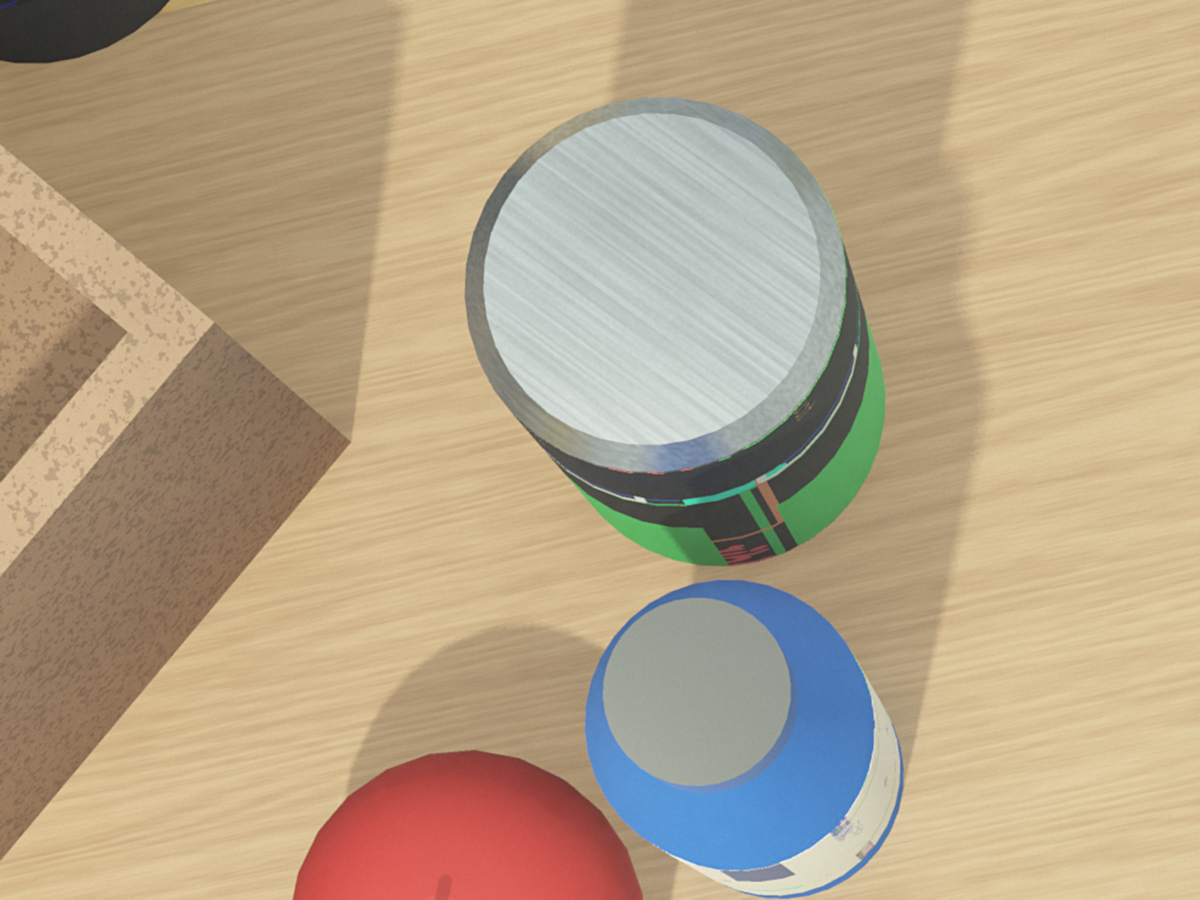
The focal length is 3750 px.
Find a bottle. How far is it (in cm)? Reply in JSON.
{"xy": [744, 739], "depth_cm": 59.2}
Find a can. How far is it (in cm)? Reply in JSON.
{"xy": [679, 328], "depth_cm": 63.7}
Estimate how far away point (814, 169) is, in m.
0.764
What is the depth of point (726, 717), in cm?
59.3
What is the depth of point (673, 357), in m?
0.636
